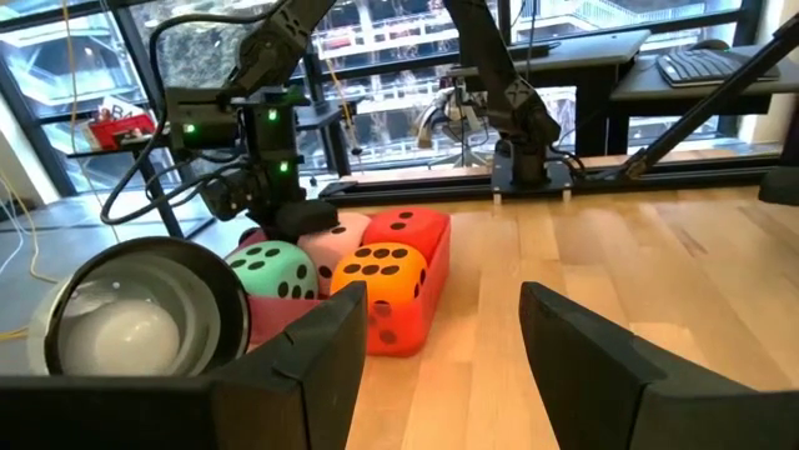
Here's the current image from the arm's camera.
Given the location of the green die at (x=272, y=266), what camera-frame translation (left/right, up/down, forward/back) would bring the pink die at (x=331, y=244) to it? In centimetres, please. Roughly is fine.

5 left; 2 down; 4 back

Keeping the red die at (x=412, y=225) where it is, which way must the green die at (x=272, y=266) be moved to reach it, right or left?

right

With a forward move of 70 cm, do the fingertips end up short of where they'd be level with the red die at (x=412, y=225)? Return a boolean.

False

